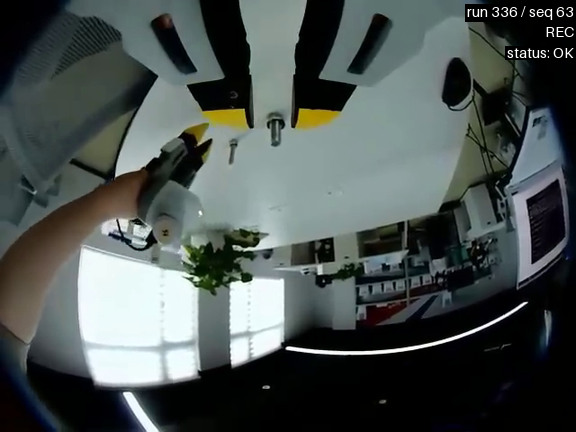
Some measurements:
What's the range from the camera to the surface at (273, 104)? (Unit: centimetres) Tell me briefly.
Depth: 30.4 cm.
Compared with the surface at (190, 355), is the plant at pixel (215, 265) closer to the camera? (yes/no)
yes
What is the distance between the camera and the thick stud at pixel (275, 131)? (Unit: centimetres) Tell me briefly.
Somewhere near 31.6 cm.
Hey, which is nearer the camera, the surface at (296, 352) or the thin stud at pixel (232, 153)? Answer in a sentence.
The thin stud at pixel (232, 153) is closer to the camera.
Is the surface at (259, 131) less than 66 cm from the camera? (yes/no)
yes
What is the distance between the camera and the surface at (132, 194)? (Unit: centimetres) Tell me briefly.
Close to 19.6 cm.
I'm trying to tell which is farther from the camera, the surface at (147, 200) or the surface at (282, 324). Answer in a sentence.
That's the surface at (282, 324).
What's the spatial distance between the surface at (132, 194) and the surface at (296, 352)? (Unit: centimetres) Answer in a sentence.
My estimate is 508.0 cm.
